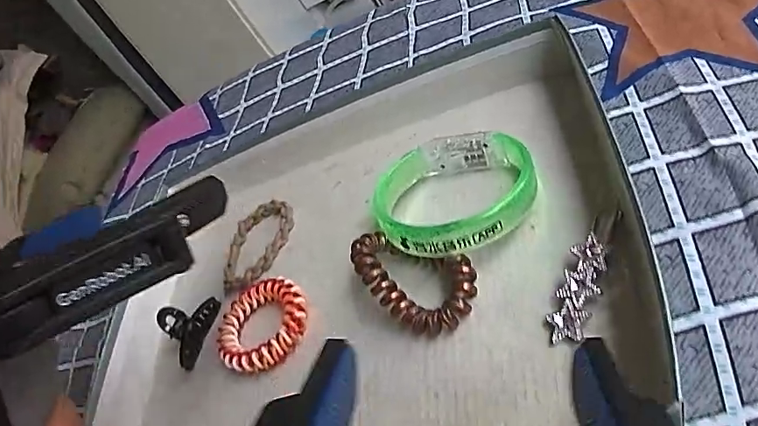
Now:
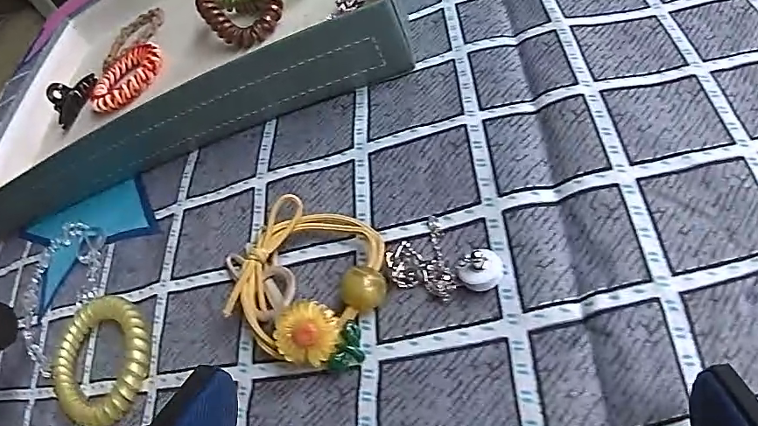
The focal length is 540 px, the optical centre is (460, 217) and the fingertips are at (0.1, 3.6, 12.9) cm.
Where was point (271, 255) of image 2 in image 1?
out of view
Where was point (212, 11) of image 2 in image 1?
[374, 272]
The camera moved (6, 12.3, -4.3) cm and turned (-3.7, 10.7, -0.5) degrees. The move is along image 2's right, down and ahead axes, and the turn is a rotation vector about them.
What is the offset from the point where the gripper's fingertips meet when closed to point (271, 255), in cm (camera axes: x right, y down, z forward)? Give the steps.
Match in image 1: out of view, so can't triangulate
Estimated depth ≈ 17.5 cm
Right of the camera ≈ -6.4 cm
Down from the camera ≈ 1.3 cm
Offset = (right, down, depth) − fingertips = (-6.4, 1.3, 17.5) − (0.1, 3.6, 12.9) = (-6.5, -2.3, 4.6) cm
Between the fingers? no
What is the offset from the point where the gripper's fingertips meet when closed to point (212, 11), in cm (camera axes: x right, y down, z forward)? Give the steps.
Match in image 1: (374, 272)
Lens distortion: too large to triangulate
Estimated depth ≈ 25.9 cm
Right of the camera ≈ -13.7 cm
Down from the camera ≈ -11.4 cm
Offset = (right, down, depth) − fingertips = (-13.7, -11.4, 25.9) − (0.1, 3.6, 12.9) = (-13.8, -15.0, 13.0) cm
Between the fingers? no
